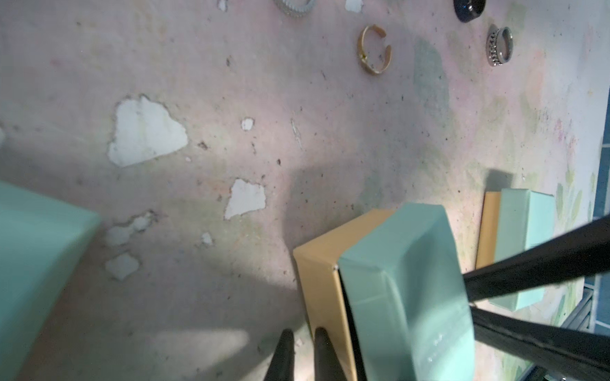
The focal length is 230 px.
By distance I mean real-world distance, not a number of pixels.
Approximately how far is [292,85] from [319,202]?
4.5 centimetres

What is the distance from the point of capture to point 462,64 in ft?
0.496

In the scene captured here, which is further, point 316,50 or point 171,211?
point 316,50

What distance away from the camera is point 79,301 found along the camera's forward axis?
0.062 m

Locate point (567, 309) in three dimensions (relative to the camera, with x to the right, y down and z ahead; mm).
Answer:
(410, 174, 357)

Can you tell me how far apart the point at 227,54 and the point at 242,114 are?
18 mm

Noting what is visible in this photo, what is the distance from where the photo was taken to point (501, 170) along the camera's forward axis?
193 millimetres

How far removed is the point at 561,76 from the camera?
9.78 inches

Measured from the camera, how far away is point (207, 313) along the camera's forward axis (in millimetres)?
79

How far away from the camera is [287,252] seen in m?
0.094

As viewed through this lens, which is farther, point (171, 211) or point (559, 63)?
point (559, 63)

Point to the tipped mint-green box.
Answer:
(400, 283)

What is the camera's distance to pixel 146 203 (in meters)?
0.069

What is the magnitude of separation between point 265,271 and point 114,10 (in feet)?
0.284

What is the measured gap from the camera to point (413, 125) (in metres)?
0.131

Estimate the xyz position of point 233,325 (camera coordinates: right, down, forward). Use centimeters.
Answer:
(-2.6, 4.7, 8.4)

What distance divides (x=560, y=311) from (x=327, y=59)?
19.19 inches

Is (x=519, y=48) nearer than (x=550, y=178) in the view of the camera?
Yes
